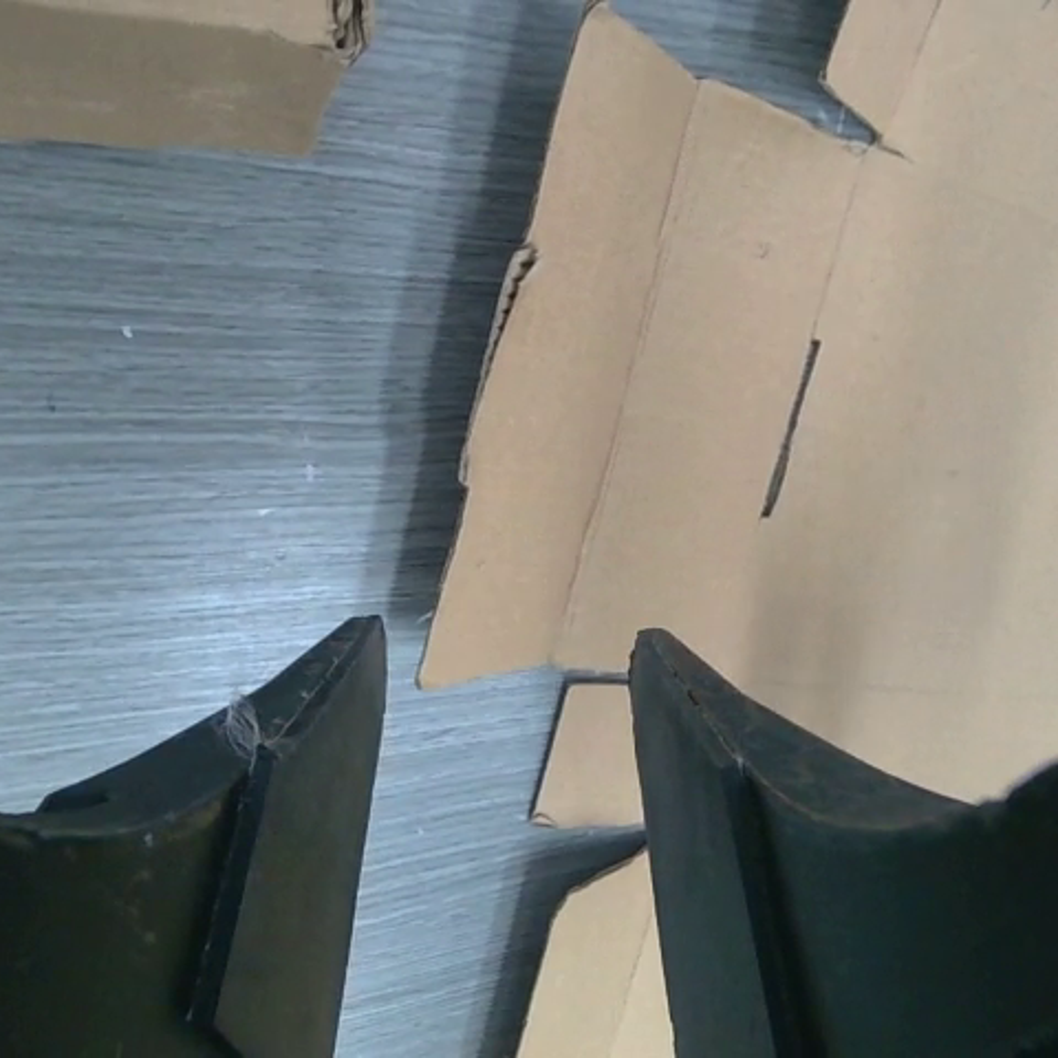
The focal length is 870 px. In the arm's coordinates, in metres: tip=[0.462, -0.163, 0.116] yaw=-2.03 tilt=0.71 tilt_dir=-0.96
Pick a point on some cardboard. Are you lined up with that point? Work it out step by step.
Cardboard: pixel (234, 76)
Going straight down, the gripper lands at: (364, 501)
Gap right in the image ≈ -0.032 m
Gap up in the image ≈ 0.095 m
Image right, in the arm's axes = (cos(yaw), sin(yaw)) = (cos(-2.03), sin(-2.03)) = (-0.443, -0.896)
Image up, in the arm's axes = (-sin(yaw), cos(yaw)) = (0.896, -0.443)
Move = gap right * image right + gap up * image up = -0.032 * (-0.443, -0.896) + 0.095 * (0.896, -0.443) = (0.099, -0.013) m
Target = tip + move = (0.462, -0.163) + (0.099, -0.013) = (0.561, -0.176) m
Distance to move = sqrt(0.099^2 + (-0.013)^2) = 0.100 m
Lined up (within 0.02 m)? 0.100 >= 0.02, so no
